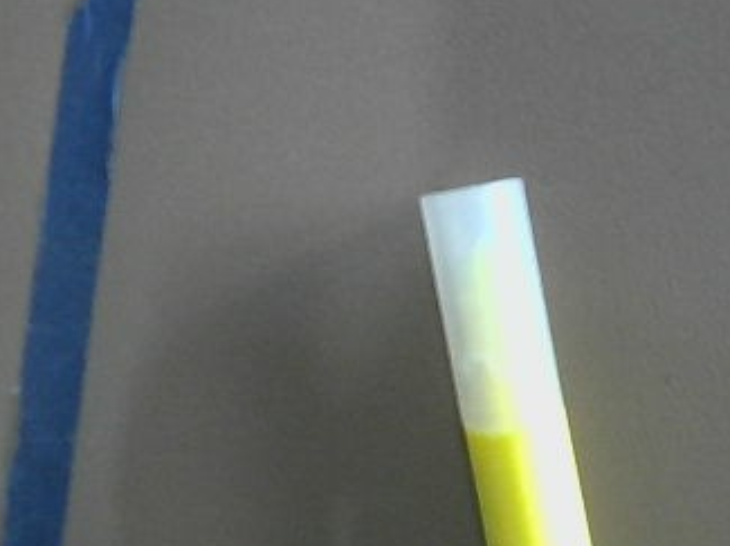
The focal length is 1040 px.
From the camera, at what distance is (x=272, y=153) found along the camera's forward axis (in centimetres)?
16.5

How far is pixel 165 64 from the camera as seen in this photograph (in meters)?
0.17

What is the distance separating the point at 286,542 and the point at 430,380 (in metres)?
0.03

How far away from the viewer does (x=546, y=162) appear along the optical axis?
16.0cm

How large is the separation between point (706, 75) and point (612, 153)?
0.063 ft

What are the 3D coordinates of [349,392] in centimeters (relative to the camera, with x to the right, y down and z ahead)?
(-0.2, 1.9, 16.7)

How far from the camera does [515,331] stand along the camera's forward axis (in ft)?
0.50

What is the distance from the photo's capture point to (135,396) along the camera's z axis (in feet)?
0.56

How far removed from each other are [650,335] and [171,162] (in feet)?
0.26

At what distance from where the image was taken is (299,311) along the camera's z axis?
0.547 feet

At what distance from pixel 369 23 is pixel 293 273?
0.04 meters

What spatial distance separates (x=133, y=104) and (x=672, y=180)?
0.09 m

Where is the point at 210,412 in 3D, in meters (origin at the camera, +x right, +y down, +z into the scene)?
(-0.024, 0.022, 0.170)

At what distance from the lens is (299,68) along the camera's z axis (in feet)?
0.54

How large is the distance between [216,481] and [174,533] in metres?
0.01

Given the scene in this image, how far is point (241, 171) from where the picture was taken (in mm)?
166

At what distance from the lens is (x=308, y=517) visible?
0.555 ft

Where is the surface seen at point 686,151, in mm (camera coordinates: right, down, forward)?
(50, -19, 157)
